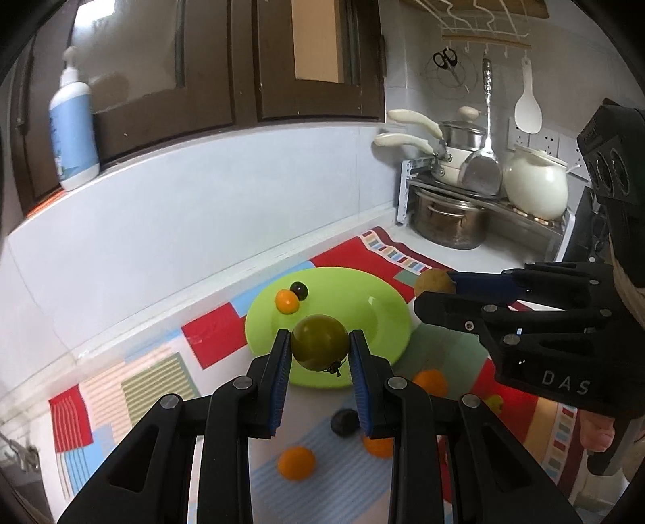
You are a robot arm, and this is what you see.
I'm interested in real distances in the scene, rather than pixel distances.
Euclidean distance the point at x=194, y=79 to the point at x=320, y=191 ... 28.9 cm
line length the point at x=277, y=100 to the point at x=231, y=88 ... 8.4 cm
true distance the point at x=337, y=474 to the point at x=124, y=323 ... 32.4 cm
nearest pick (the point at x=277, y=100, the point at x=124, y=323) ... The point at x=124, y=323
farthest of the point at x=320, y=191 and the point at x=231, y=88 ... The point at x=320, y=191
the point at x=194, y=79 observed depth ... 24.3 cm
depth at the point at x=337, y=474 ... 17.2 cm
